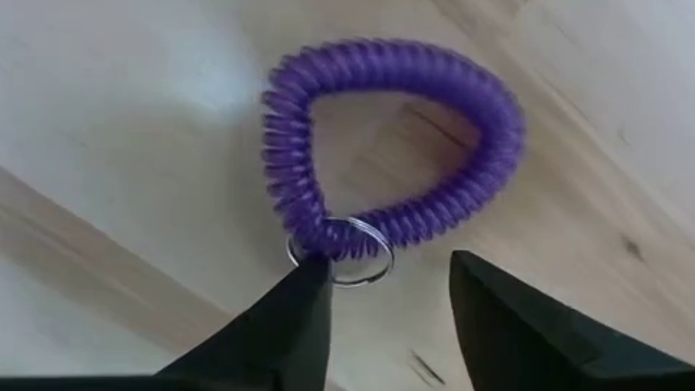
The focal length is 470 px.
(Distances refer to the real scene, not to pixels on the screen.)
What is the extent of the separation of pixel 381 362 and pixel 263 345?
64mm

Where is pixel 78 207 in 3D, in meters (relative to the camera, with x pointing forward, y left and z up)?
(0.104, 0.060, -0.003)

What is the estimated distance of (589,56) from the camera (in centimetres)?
9.7

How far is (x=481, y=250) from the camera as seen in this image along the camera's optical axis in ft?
0.364

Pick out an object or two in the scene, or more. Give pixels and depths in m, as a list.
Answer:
- purple spring keychain [386,143]: 0.102 m

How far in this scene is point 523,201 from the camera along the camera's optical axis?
0.107m

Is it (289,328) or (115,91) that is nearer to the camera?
(289,328)

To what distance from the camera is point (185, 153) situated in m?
0.101

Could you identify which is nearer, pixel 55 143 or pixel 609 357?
pixel 609 357

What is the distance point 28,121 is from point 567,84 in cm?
11.4

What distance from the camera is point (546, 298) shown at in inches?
3.15

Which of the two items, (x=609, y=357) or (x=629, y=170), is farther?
(x=629, y=170)

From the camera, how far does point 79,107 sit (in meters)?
0.097

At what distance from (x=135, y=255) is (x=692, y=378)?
10.4cm

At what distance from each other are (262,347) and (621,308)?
0.321 feet

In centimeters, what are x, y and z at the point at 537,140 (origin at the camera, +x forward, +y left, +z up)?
(10.3, -4.2, 1.2)

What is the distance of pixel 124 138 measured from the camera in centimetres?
10.0

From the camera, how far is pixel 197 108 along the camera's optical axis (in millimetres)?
98
